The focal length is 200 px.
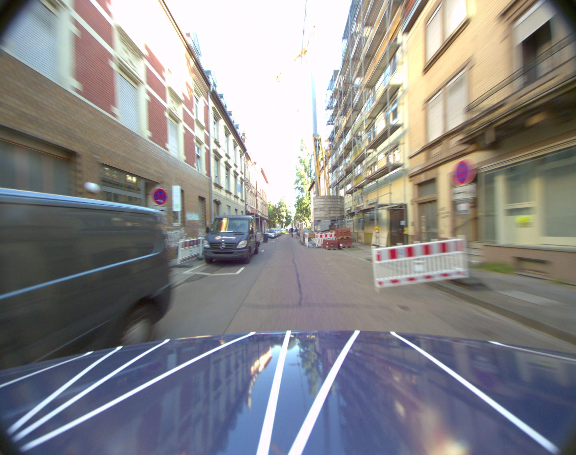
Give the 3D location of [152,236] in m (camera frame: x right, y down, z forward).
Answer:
(-1.93, 0.10, 2.85)

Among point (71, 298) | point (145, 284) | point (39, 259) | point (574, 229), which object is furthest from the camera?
point (574, 229)

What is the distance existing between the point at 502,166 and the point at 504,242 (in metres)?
2.23

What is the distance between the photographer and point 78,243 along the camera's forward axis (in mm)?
1839

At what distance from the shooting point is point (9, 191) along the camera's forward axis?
4.40m

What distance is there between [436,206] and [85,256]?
10668mm

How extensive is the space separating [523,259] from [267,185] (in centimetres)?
5261

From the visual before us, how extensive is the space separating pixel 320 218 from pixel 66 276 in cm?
1777

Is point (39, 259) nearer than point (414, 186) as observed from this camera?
Yes

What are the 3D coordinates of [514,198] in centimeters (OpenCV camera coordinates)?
(696, -95, 626)

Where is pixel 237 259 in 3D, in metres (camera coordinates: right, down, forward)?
(-2.13, 1.22, 8.34)

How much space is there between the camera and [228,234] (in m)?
9.19

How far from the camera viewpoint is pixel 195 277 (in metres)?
7.07

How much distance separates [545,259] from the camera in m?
4.84

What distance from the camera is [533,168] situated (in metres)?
5.56

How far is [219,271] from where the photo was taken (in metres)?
8.29

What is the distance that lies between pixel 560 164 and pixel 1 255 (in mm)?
9673

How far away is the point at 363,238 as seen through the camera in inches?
684

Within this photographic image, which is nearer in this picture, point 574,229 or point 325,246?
point 574,229

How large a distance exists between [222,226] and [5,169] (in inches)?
291

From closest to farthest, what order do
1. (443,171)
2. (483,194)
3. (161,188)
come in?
(483,194) < (443,171) < (161,188)

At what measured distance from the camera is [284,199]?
61.2m

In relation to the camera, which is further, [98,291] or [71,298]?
[98,291]
